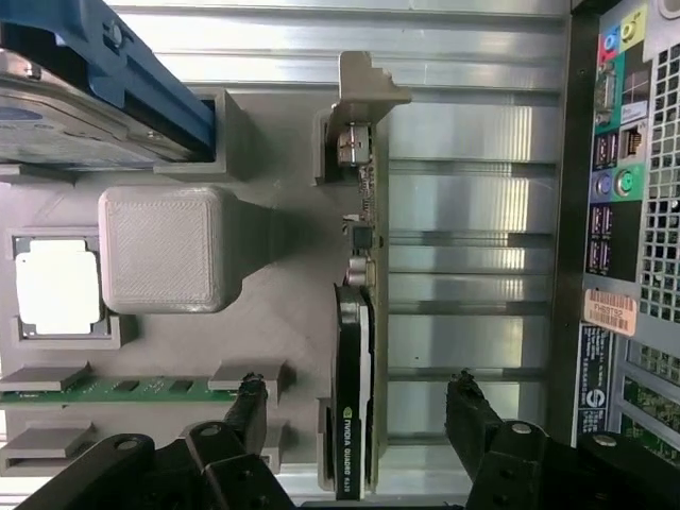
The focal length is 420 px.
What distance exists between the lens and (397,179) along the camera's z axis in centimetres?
23.4

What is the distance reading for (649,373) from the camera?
0.634 feet

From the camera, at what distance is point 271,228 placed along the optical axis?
0.230m

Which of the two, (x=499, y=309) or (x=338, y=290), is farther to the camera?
(x=499, y=309)

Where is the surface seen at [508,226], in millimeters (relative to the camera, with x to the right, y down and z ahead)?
(96, -19, 236)

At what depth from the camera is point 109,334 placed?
221 mm

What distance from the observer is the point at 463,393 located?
141 millimetres

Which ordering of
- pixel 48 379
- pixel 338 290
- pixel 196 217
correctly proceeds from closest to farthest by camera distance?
pixel 196 217 < pixel 338 290 < pixel 48 379

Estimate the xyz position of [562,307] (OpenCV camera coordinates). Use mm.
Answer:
(120, 26, 224)

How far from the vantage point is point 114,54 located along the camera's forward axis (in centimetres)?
10.3

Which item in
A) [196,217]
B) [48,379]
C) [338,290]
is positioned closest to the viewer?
[196,217]

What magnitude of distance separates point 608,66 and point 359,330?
0.582 ft

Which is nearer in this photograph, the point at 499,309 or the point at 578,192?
the point at 578,192

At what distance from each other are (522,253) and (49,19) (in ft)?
0.750

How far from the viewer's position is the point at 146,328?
0.233 m

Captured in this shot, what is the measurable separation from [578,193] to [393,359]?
0.439 ft

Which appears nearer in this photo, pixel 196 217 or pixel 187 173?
pixel 196 217

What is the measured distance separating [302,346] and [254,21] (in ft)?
0.593

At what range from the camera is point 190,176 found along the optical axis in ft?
0.657

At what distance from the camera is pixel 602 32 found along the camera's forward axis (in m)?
0.207

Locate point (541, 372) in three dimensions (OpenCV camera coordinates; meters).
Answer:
(0.118, 0.066, 0.242)

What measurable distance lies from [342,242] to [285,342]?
0.213 ft

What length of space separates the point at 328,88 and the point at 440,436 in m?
0.210
